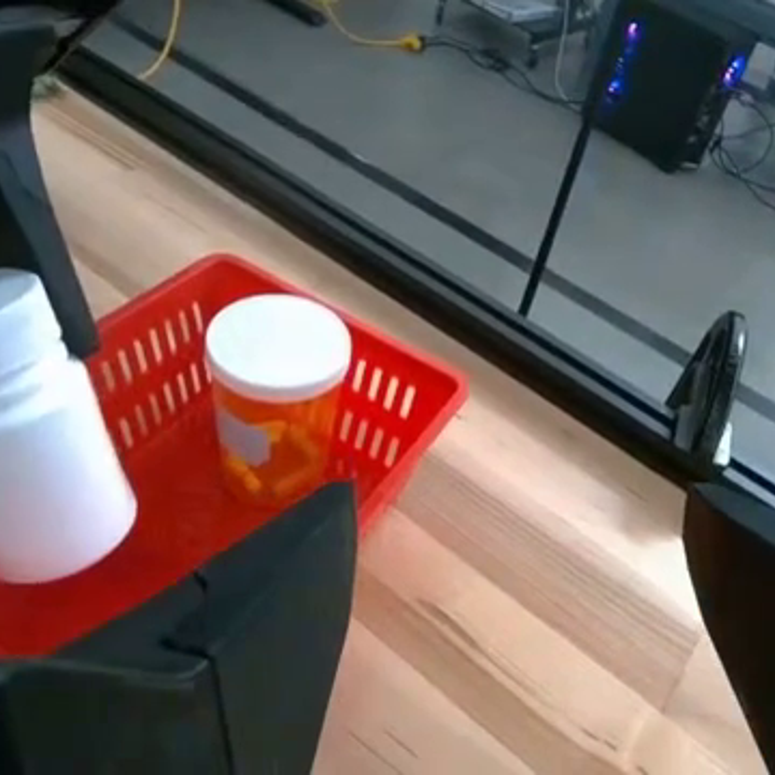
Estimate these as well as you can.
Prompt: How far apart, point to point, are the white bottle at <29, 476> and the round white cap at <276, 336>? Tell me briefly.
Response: That's roughly 81 millimetres.

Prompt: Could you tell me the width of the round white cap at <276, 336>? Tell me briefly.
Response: Looks like 43 millimetres.

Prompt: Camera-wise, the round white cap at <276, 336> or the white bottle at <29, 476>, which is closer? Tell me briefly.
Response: Going with the white bottle.

